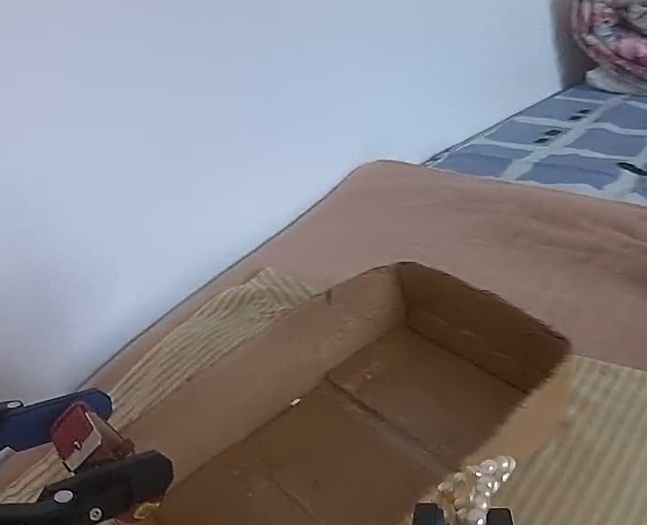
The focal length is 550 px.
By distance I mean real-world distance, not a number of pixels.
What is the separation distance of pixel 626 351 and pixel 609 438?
0.092 metres

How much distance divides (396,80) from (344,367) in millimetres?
501

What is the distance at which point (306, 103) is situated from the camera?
663 millimetres

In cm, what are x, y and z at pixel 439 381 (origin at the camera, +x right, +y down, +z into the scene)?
(7.9, 8.1, 36.5)

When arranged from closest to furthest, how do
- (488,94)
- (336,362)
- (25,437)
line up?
(25,437)
(336,362)
(488,94)

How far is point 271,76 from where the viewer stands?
0.618m

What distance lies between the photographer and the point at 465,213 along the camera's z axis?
23.34 inches

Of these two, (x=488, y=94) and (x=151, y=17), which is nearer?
(x=151, y=17)

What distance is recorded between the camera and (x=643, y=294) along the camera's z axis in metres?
0.408

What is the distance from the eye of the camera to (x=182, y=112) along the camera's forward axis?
0.551m

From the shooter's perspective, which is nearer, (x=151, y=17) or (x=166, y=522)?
(x=166, y=522)

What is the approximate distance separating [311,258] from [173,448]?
280 millimetres

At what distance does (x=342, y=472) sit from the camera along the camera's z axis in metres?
0.320

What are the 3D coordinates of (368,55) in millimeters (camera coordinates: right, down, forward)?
(49, -284, 713)

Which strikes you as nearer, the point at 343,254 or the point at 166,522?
the point at 166,522

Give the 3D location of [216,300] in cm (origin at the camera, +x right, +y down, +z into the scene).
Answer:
(-10.8, 3.5, 54.4)

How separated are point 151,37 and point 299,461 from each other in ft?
1.396

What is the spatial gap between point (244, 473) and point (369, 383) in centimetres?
10.8

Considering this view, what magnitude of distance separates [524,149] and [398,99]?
0.697 ft

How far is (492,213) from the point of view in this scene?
0.580m

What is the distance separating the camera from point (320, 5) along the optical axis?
0.638 m

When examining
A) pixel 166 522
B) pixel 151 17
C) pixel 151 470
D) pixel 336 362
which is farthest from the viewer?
pixel 151 17

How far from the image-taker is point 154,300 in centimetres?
57.1
